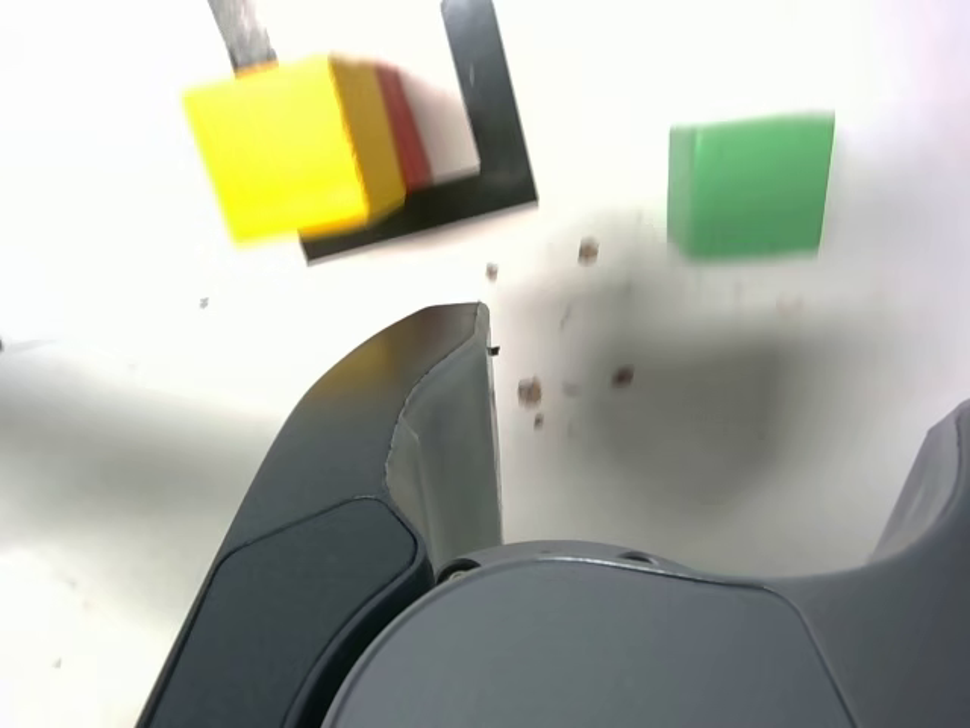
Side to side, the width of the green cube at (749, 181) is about 4.9 cm.
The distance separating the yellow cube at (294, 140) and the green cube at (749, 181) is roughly 13.0 cm.
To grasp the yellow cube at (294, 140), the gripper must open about 5.3 cm.
